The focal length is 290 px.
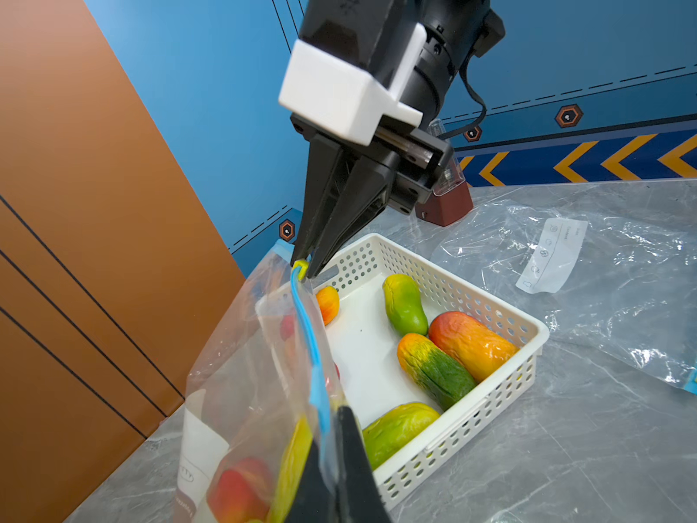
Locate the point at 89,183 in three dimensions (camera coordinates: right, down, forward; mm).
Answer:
(-360, -102, 391)

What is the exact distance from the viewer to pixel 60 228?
374mm

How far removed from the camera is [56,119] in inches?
14.14

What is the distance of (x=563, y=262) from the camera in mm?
443

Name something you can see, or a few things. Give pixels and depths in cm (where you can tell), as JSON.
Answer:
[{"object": "blue zipper", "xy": [309, 335]}, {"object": "yellow slider", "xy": [300, 268]}, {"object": "spare bag", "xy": [630, 307], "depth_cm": 37.0}]

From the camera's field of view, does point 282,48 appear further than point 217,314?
Yes

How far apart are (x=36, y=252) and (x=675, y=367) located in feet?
2.420

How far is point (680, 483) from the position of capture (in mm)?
246

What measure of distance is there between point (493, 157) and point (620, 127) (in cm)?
23.7

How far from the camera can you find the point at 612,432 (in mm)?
284

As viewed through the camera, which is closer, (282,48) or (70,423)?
(70,423)

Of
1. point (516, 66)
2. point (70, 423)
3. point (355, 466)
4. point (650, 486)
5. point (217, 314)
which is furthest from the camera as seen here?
point (516, 66)

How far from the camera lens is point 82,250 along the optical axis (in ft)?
1.292

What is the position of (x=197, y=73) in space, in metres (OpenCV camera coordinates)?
(-0.254, -0.296, 0.479)

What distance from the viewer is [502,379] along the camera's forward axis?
271 millimetres

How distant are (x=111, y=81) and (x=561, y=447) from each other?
2.221ft

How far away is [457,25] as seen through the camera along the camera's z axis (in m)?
0.184

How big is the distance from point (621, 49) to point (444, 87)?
1.951 ft
